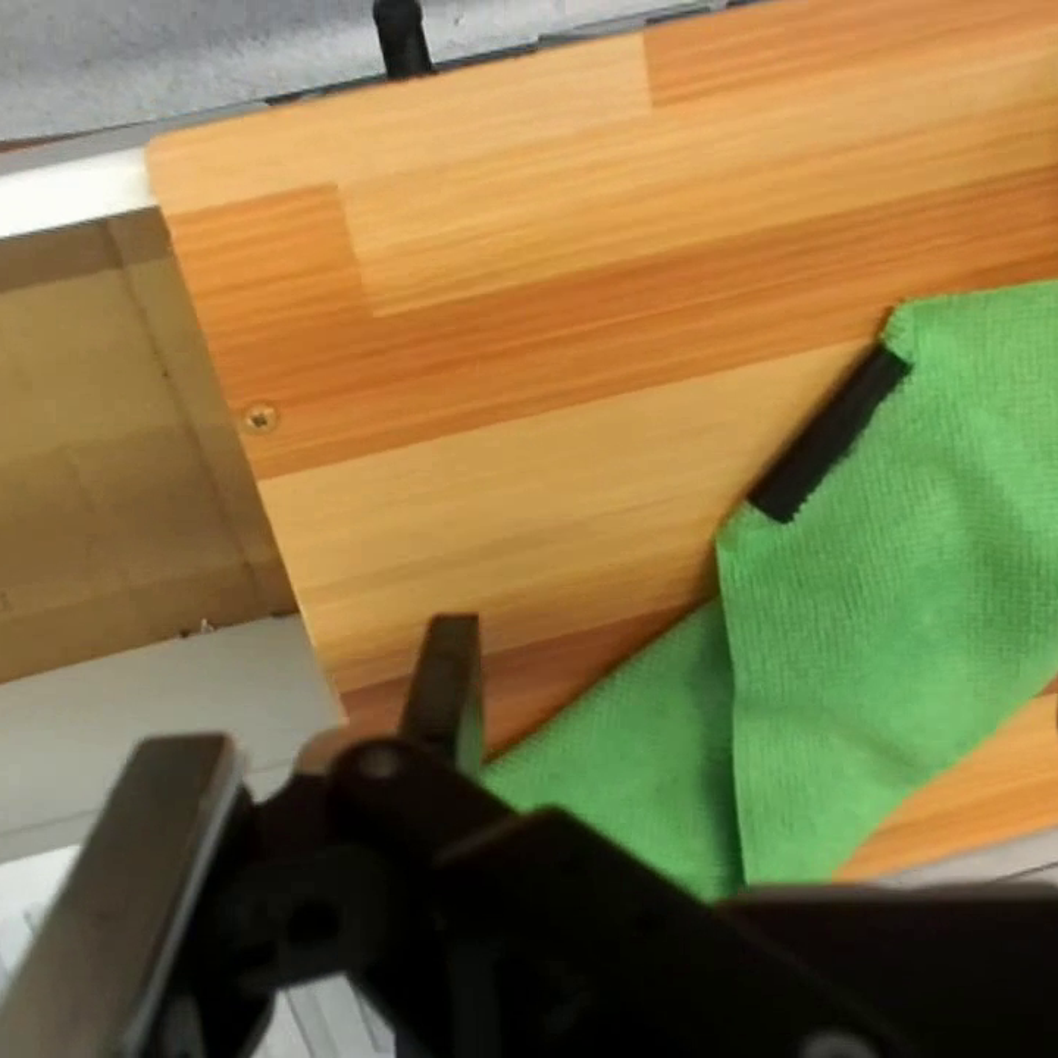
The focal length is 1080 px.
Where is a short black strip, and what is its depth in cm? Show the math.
Position in the image: (841, 420)
Opposite edges: (764, 513), (894, 355)
Size in pixels = sqrt((894 - 764)^2 + (513 - 355)^2) = 205 px
Real size ≈ 4.8 cm
Depth = focal length * real size / size in pixels = 1080 * 4.8 / 205 = 25.3 cm
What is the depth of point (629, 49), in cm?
22.8
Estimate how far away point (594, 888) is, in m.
0.085
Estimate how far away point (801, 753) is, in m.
0.280
